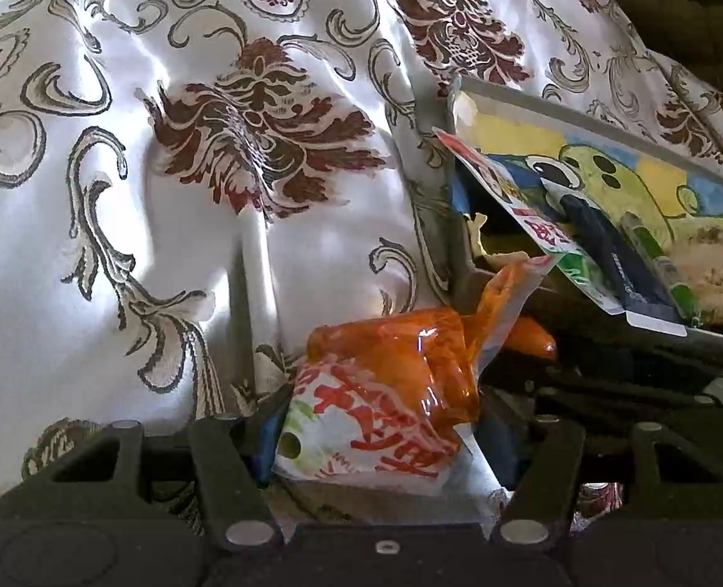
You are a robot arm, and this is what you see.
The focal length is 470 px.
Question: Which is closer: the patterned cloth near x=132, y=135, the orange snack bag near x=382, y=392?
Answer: orange snack bag

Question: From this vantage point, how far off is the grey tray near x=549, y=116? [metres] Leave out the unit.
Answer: 0.39

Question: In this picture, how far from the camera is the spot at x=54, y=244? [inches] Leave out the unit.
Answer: 5

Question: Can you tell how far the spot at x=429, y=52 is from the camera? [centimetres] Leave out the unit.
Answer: 38

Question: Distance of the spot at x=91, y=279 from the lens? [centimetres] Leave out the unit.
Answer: 14

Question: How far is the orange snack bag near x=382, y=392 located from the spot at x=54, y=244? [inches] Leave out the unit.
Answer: 5

